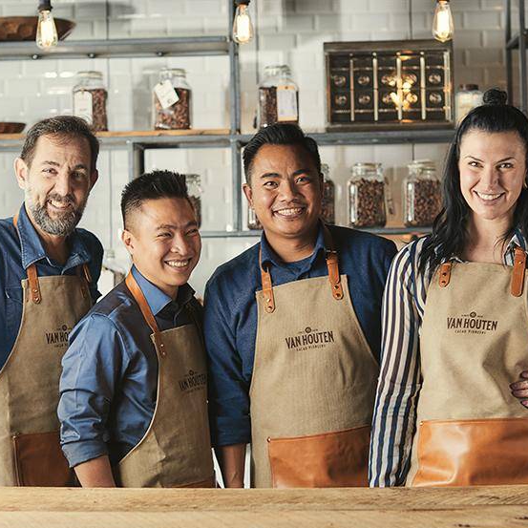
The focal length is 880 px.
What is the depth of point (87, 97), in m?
3.994
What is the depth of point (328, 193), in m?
3.877
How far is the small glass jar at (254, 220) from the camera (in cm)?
391.4
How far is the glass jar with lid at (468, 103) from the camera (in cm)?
394.1
